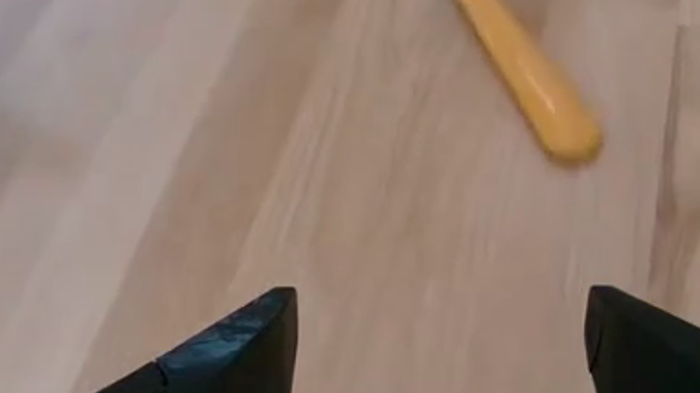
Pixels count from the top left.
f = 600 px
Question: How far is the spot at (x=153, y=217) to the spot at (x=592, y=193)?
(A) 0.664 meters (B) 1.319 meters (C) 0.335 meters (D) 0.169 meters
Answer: D

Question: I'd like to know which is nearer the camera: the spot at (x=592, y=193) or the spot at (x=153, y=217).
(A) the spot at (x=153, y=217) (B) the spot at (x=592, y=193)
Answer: B

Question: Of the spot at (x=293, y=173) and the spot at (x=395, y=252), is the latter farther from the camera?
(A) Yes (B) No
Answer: B

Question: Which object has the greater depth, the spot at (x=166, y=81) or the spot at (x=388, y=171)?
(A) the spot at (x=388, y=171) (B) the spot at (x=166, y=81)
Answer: B

